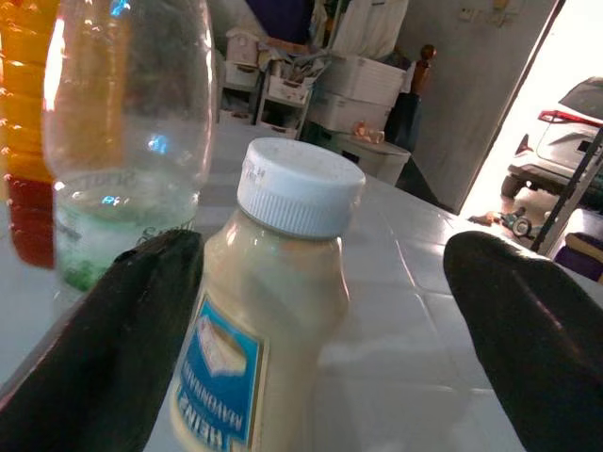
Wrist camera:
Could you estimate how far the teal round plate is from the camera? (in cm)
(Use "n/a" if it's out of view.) n/a
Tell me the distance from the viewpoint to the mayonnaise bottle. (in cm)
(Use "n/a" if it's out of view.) 12.1 centimeters.
